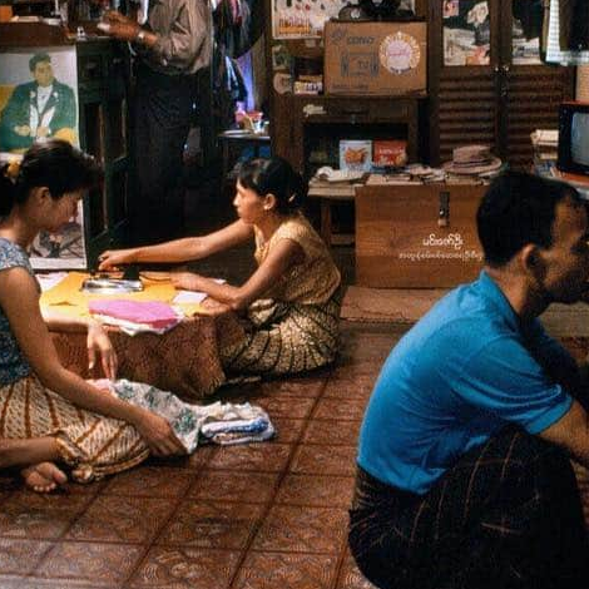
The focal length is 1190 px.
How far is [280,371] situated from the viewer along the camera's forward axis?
538 cm

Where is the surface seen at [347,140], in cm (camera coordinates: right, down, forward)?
(39, -112, 859)

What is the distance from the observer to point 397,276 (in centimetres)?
710

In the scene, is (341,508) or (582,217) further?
(341,508)

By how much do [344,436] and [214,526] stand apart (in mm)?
929

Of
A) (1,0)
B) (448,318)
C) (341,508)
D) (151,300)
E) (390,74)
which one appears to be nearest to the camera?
(448,318)

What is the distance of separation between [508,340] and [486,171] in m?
4.37

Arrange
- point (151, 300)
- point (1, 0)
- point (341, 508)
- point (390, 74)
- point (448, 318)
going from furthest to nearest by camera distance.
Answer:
1. point (390, 74)
2. point (1, 0)
3. point (151, 300)
4. point (341, 508)
5. point (448, 318)

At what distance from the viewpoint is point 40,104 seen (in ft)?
22.4

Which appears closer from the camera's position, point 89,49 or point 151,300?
point 151,300

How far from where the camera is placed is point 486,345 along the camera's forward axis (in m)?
2.88

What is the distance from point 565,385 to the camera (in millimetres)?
3318

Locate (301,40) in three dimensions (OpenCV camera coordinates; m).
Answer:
(0.05, -1.96, 9.11)

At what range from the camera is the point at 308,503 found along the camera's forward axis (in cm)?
398

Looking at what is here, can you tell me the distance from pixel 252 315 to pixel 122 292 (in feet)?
2.38

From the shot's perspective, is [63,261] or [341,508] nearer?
[341,508]

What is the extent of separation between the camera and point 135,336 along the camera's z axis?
15.6 ft

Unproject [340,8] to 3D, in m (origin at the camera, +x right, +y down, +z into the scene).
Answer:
(0.35, -2.19, 9.01)

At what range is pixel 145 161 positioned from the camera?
8.28 metres

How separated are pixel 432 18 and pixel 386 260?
2.46m

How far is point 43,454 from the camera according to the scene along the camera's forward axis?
4.19 meters

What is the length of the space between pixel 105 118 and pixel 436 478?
513cm

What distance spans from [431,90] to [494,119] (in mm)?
506
